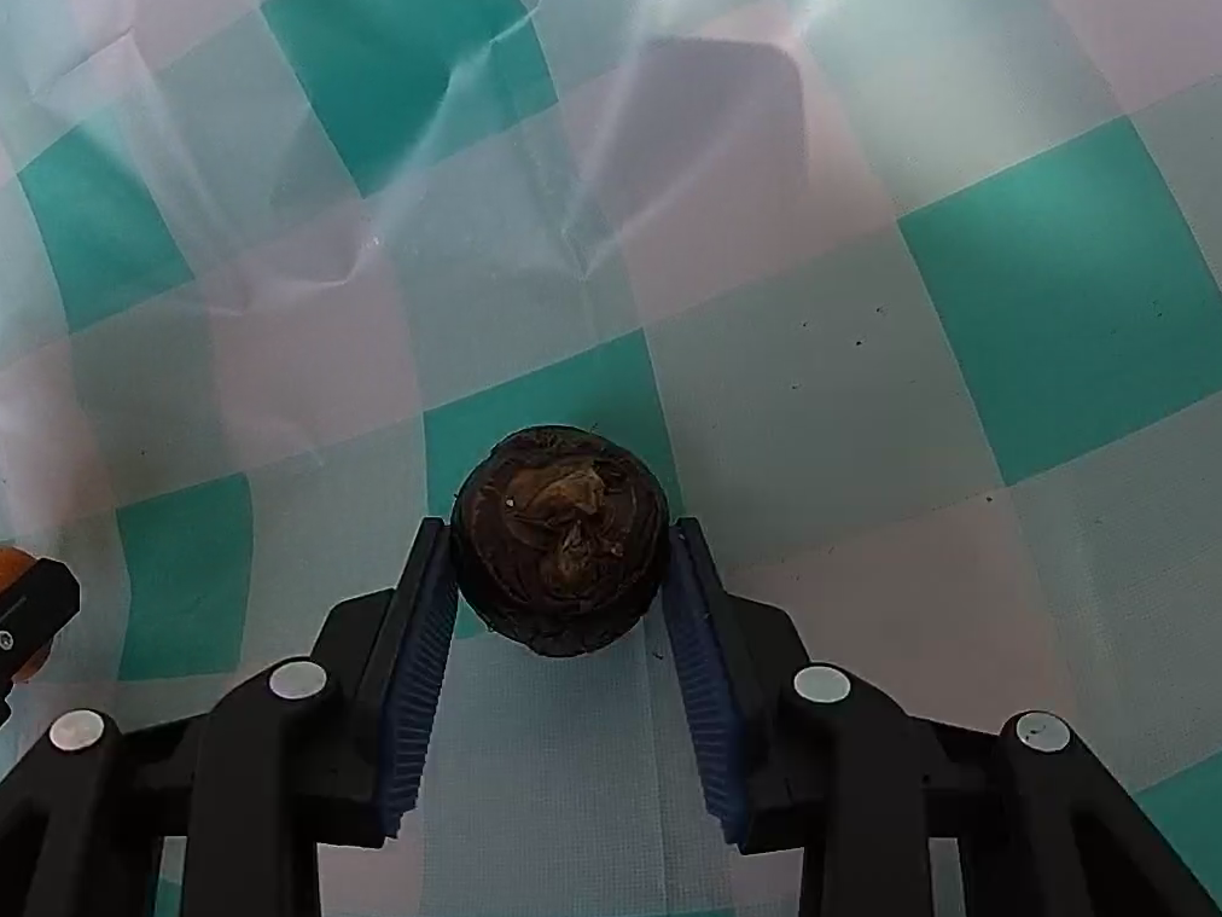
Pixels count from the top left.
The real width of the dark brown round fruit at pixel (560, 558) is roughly three centimetres.
